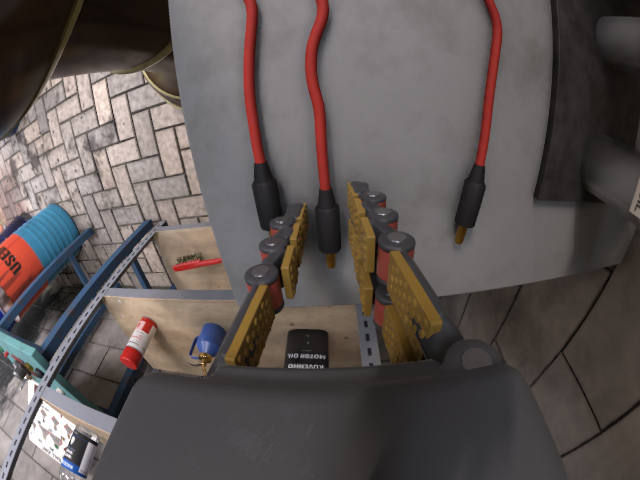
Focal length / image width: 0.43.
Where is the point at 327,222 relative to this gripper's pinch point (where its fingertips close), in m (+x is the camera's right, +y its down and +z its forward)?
(0.000, -0.003, 0.010)

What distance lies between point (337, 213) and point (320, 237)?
0.83 inches

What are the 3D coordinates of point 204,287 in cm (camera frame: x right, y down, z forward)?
(-56.5, 23.2, 124.0)

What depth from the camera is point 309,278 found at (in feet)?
0.743

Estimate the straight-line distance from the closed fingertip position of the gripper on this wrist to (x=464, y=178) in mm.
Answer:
106

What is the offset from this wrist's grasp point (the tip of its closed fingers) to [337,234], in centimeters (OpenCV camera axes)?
(0.7, 0.5, 1.7)

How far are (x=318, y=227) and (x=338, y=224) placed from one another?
14mm

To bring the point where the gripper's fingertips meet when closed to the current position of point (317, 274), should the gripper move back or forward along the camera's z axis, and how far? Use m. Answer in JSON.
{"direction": "forward", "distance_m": 0.055}

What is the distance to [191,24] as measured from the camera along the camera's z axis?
120mm

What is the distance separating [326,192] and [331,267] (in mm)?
61

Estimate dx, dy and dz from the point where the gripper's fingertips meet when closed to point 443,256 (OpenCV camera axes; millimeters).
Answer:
(99, 22, 44)

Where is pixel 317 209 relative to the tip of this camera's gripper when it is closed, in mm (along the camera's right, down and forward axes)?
(-7, -12, 10)

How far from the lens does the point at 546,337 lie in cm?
39.9

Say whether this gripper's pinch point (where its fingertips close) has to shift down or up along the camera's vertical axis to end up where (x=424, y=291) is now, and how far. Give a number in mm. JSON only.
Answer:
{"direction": "down", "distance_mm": 23}

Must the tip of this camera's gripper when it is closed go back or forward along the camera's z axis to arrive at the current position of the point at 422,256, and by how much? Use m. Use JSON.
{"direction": "forward", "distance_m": 0.045}

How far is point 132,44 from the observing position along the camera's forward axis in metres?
0.269

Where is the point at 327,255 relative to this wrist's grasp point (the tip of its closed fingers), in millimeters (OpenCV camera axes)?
(0, 20, 31)

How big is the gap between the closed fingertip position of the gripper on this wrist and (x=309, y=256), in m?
0.052

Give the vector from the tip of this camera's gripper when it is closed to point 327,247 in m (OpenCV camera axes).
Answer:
(0.000, 0.014, 0.021)

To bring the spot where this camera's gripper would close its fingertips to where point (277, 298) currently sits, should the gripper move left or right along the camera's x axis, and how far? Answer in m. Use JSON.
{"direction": "left", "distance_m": 0.023}
